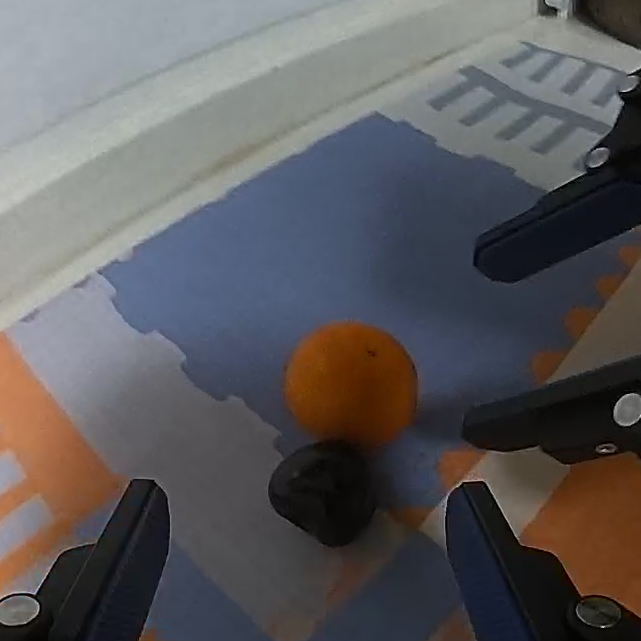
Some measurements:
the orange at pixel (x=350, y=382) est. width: 4.0 cm
